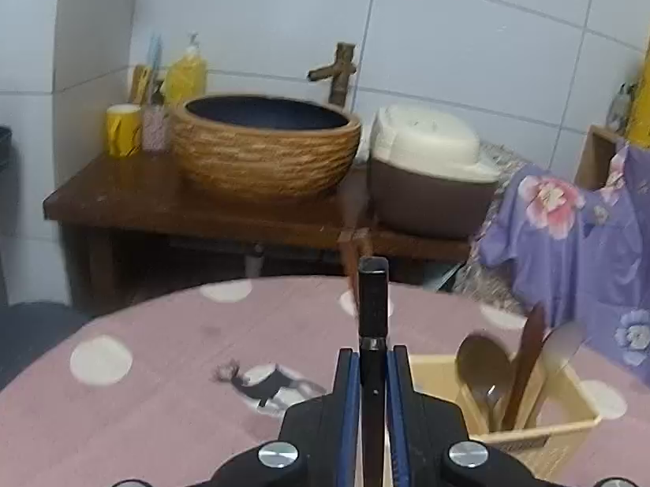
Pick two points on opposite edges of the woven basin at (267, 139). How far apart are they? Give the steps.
True size ≈ 35.1 cm
Edges: (169, 148), (357, 148)
Size in the image = 357 - 169 = 188 px
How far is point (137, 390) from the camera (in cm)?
40.8
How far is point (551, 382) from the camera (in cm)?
30.9
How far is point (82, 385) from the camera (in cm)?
39.1
